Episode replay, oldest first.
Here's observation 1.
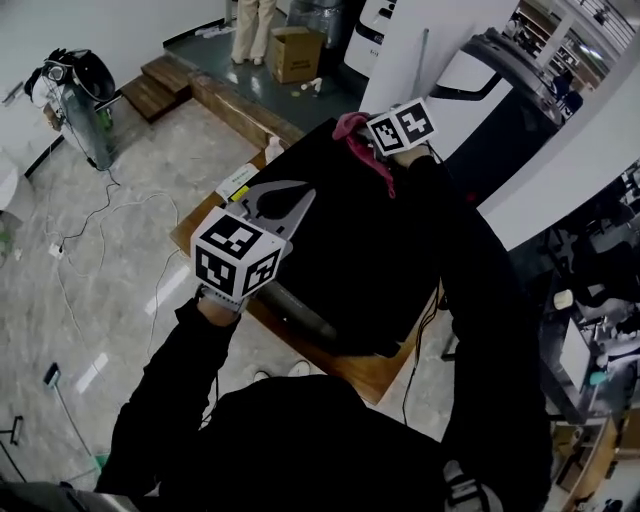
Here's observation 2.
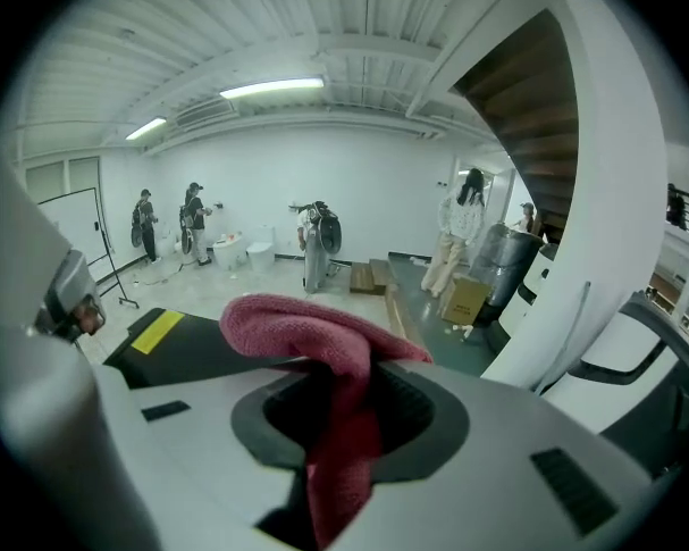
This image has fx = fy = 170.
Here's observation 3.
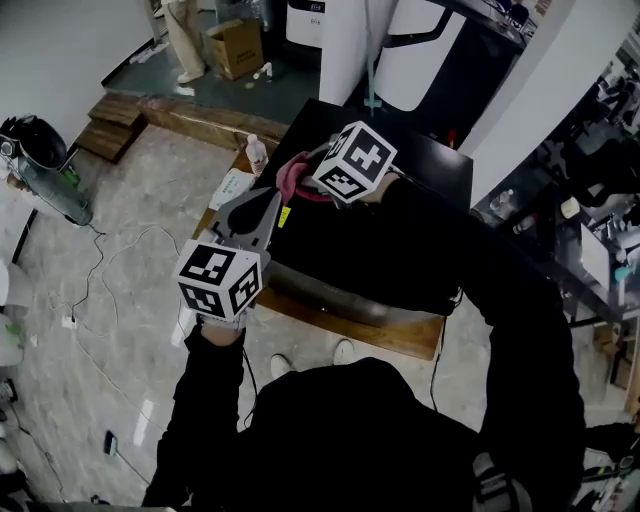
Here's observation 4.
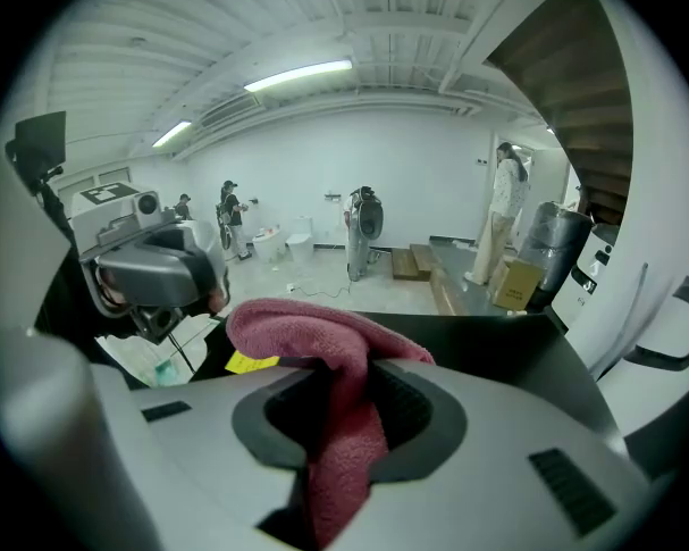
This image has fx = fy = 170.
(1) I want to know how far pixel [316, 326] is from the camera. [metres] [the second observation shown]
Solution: 0.09
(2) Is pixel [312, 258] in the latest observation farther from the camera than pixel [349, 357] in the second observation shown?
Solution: Yes
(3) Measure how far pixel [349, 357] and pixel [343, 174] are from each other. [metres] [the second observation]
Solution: 3.21
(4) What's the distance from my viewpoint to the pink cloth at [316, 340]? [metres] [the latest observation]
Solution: 0.09
